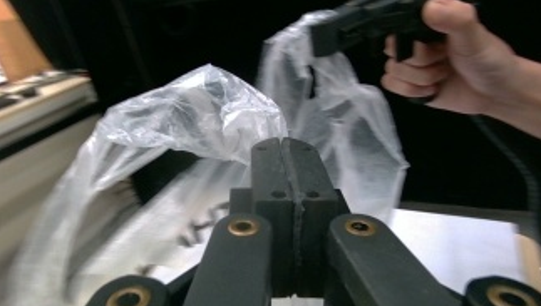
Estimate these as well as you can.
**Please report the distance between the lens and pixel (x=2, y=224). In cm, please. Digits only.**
141.3

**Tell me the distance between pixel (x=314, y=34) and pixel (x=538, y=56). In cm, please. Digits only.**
128.0

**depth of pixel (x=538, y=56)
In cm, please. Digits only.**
120.1

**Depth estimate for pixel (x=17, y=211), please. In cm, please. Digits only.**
147.5

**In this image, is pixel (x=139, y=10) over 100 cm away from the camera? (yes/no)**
Yes

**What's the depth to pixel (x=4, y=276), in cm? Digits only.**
143.7

